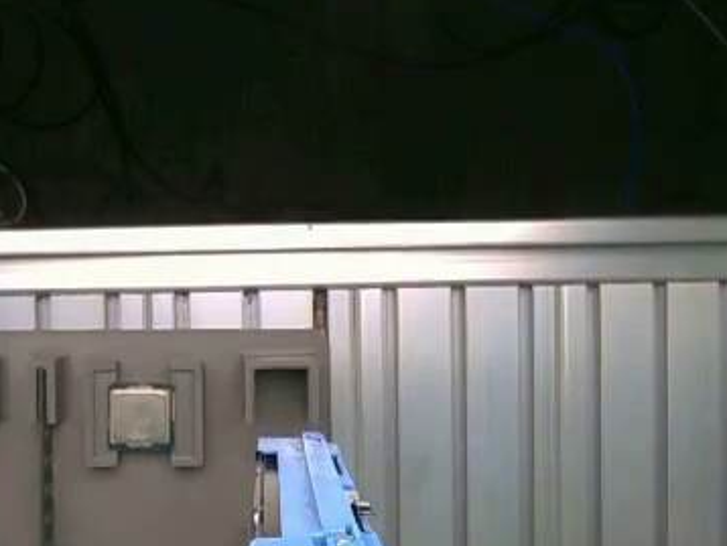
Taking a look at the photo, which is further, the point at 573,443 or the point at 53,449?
the point at 573,443

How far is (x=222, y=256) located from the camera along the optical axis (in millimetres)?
459

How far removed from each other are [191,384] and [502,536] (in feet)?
0.669

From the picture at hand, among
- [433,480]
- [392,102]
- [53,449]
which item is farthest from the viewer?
[392,102]

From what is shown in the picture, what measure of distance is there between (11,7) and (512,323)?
3.668ft

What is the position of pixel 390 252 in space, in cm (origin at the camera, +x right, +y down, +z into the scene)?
(1.5, -1.1, 47.3)

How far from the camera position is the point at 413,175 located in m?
1.346

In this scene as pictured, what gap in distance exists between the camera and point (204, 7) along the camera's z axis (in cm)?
130.2

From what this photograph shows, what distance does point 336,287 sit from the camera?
469 mm

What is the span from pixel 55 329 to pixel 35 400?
4.5 cm

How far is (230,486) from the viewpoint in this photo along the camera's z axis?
44.6 centimetres

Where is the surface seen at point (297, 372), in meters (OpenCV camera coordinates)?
(-0.038, 0.056, 0.449)

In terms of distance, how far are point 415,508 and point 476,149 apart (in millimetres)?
967

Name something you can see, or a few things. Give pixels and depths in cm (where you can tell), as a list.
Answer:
- grey fixture plate (130, 508): 43.7 cm
- disk (267, 518)
- small square processor chip (139, 417): 43.0 cm

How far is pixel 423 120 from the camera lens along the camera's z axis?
1350 millimetres

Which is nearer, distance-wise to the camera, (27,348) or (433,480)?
(27,348)

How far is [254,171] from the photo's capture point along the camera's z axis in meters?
1.308

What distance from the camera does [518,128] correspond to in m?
1.373
